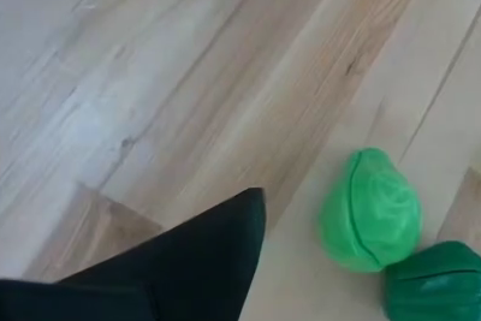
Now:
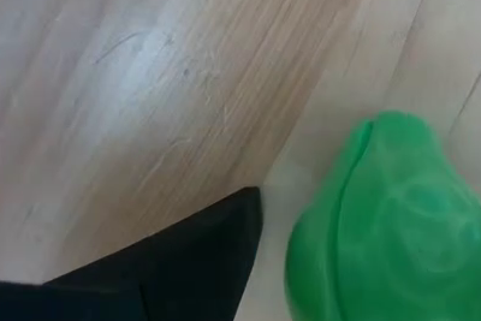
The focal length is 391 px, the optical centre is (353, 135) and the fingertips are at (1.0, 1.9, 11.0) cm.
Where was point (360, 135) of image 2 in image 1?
[355, 156]
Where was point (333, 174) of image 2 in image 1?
[342, 174]
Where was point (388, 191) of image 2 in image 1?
[373, 175]
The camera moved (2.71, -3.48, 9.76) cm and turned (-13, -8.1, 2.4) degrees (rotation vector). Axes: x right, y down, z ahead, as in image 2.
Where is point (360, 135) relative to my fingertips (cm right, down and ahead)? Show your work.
Same point in image 1: (355, 156)
Lens distortion: small
Corrected for the turn = (355, 156) rotated by (13, 8.1, -2.4) degrees = (410, 65)
Parallax in y = 65 − 135 = -70 px
Pixels from centre = 65 − 135 = -70 px
Depth = (focal length × move down − pixels from centre × move ahead) / parallax = (391 × (-3.48) − (-70) × 9.76) / (-70) = (-1360.68 − (-683.2)) / (-70) = -677.48 / (-70) = 9.7 cm
Right of the camera = (x − centre x) × depth / focal length = (360 − 353) × 9.7 / 391 = 0.2 cm
Down from the camera = (y − centre y) × depth / focal length = (135 − 135) × 9.7 / 391 = 0.0 cm
From the fingertips = (right, down, depth) − fingertips = (0.2, 0.0, 9.7) − (1.0, 1.9, 11.0) = (-0.8, -1.9, -1.3) cm
Between the fingers? no
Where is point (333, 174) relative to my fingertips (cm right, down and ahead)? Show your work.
Same point in image 1: (342, 174)
Lens distortion: small
Corrected for the turn = (342, 174) rotated by (13, 8.1, -2.4) degrees = (398, 84)
Parallax in y = 84 − 174 = -90 px
Pixels from centre = 84 − 135 = -51 px
Depth = (focal length × move down − pixels from centre × move ahead) / parallax = (391 × (-3.48) − (-51) × 9.76) / (-90) = (-1360.68 − (-497.76)) / (-90) = -862.92 / (-90) = 9.6 cm
Right of the camera = (x − centre x) × depth / focal length = (333 − 353) × 9.6 / 391 = -0.5 cm
Down from the camera = (y − centre y) × depth / focal length = (174 − 135) × 9.6 / 391 = 1.0 cm
From the fingertips = (right, down, depth) − fingertips = (-0.5, 1.0, 9.6) − (1.0, 1.9, 11.0) = (-1.5, -0.9, -1.4) cm
Between the fingers? maybe
